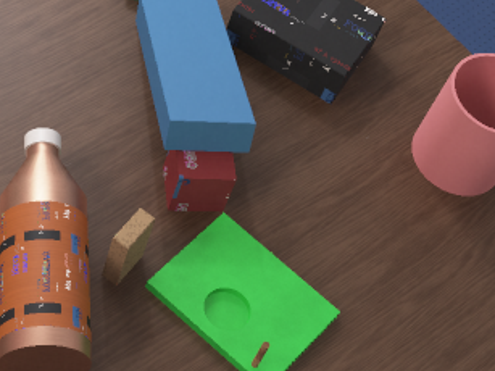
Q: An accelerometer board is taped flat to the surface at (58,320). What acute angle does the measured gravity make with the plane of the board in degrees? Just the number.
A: 78
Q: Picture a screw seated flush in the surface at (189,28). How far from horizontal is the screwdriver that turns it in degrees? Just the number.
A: 73
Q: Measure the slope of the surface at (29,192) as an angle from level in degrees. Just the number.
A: 24
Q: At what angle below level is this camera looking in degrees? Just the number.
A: 54
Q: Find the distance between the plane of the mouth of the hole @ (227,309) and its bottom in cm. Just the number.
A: 0.7
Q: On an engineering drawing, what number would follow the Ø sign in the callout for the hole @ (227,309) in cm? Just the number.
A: 3.8
